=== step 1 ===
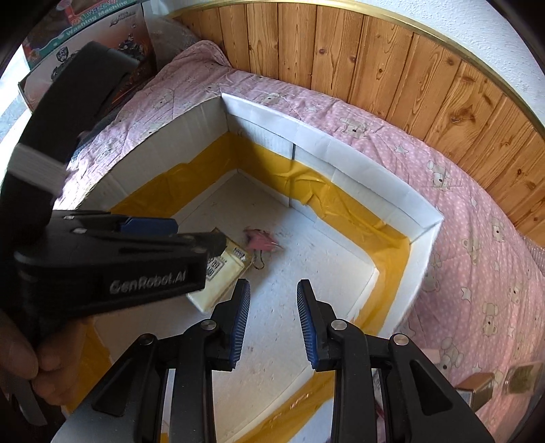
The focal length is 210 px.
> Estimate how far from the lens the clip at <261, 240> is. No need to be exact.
The clip at <261, 240> sits about 23 cm away.
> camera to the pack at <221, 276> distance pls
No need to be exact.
That's 19 cm.
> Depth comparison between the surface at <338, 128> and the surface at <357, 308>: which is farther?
I'd go with the surface at <338, 128>.
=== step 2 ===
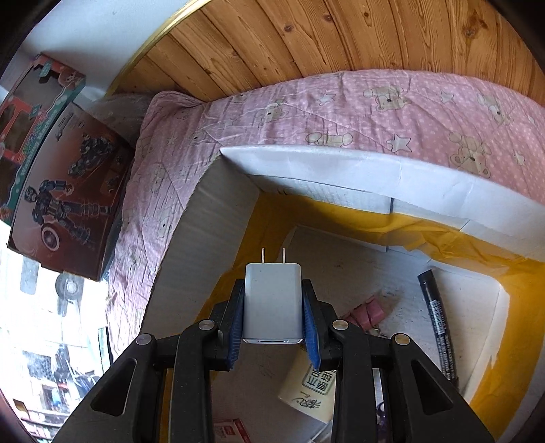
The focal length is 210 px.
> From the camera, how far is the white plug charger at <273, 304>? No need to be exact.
I'd estimate 10 cm.
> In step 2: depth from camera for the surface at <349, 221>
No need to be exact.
Maybe 13 cm.
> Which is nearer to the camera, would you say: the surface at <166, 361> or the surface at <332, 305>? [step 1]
The nearer one is the surface at <166, 361>.
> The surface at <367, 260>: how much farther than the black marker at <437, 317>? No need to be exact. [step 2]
Depth difference is 5 cm.
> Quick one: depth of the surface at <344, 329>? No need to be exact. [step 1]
I'd estimate 7 cm.
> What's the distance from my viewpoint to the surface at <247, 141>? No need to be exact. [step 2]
Estimated at 29 cm.
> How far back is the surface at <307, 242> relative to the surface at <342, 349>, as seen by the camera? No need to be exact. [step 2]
About 12 cm further away.
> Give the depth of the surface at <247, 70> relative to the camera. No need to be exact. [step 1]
That's 44 cm.
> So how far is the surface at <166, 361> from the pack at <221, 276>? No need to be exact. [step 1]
13 cm or so.
